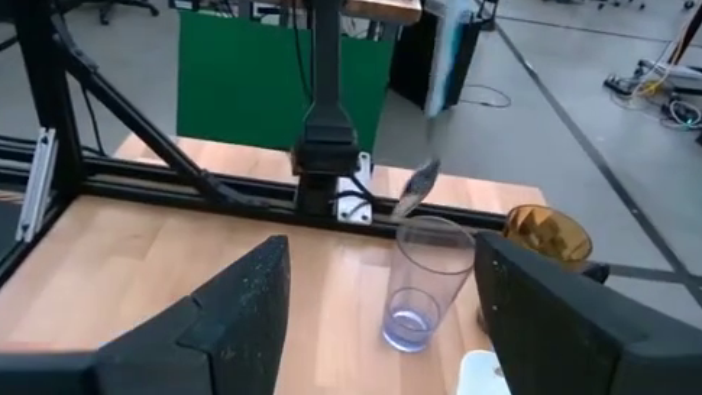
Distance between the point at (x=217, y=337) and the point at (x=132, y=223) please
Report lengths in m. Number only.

0.680

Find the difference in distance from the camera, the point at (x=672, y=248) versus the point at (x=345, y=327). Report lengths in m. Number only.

1.862

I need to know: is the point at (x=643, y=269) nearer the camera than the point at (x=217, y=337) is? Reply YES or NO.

NO

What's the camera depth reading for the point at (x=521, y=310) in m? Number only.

0.086

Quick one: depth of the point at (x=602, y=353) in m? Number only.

0.064

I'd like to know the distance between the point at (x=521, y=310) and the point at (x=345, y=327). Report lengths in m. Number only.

0.516

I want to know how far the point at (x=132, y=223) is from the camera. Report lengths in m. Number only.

0.672

